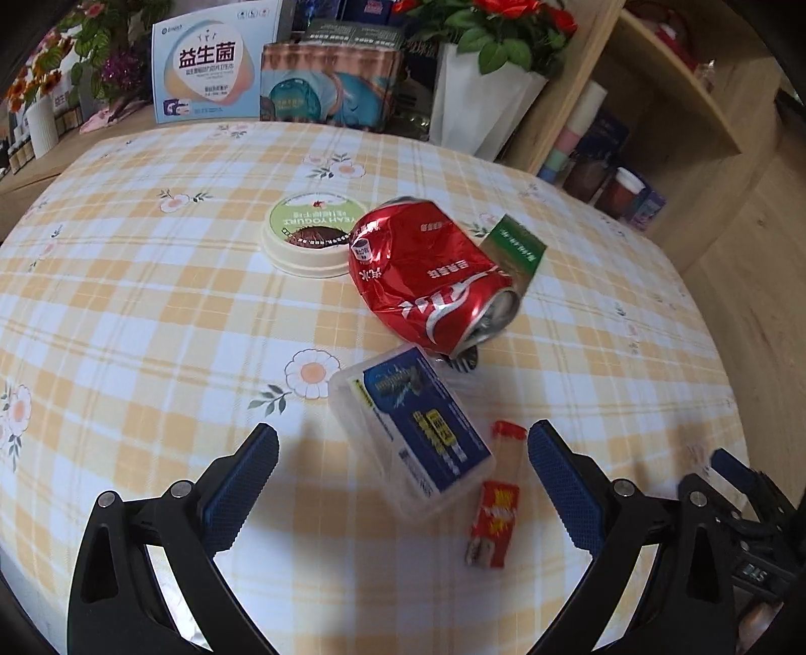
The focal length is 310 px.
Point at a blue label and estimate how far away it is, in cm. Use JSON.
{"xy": [411, 434], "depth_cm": 13.2}
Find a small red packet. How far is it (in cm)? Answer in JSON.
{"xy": [496, 509], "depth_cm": 13.6}
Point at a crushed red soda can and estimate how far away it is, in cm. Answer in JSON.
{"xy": [428, 275], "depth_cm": 16.9}
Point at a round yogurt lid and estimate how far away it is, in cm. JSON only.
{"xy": [313, 235], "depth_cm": 19.7}
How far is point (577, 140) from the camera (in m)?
0.39
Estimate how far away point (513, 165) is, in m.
0.45
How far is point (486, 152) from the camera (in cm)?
43.0
